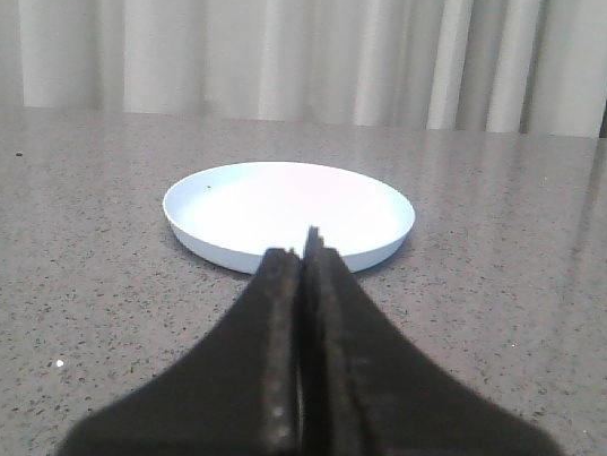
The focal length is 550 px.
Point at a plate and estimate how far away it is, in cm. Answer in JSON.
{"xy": [231, 213], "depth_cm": 43.4}
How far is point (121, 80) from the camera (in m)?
0.76
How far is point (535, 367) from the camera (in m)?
0.27
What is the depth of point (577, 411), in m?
0.25
